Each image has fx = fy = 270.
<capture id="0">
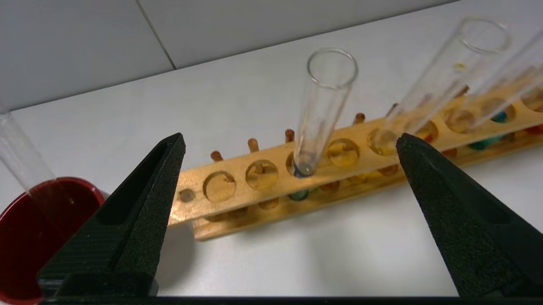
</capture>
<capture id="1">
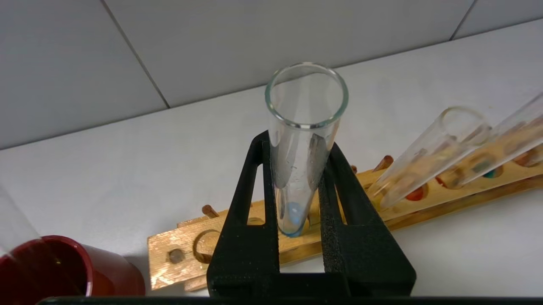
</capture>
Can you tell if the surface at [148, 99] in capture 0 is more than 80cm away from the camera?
no
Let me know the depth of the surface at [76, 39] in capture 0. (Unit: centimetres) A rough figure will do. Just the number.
29
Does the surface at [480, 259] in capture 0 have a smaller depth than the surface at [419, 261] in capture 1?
yes
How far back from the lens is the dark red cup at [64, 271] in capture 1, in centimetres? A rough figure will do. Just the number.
22
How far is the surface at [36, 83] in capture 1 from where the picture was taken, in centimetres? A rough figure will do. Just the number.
28
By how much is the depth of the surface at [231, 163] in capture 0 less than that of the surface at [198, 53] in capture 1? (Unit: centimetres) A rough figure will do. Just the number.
10
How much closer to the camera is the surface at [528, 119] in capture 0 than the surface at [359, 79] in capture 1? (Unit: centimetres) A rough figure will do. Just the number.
16
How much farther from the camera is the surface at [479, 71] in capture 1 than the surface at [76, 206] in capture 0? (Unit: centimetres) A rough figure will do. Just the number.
13
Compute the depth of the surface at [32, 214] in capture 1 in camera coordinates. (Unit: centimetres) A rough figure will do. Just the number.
31
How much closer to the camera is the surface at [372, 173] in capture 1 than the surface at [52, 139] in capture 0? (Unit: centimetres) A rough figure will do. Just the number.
10
